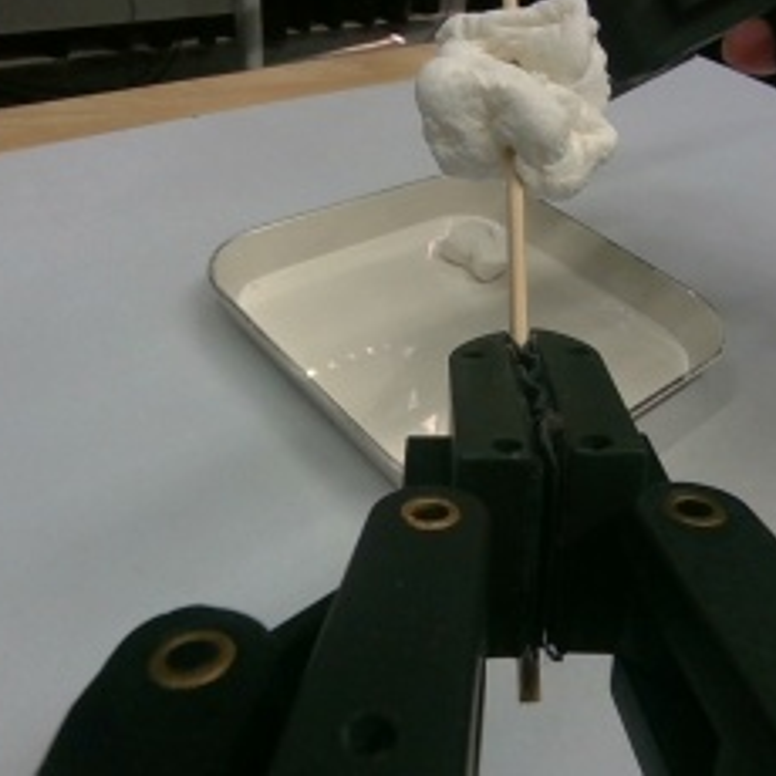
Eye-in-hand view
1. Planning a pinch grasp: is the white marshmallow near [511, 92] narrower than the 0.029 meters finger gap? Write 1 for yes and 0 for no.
0
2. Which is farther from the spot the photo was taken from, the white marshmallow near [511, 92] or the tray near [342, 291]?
The tray
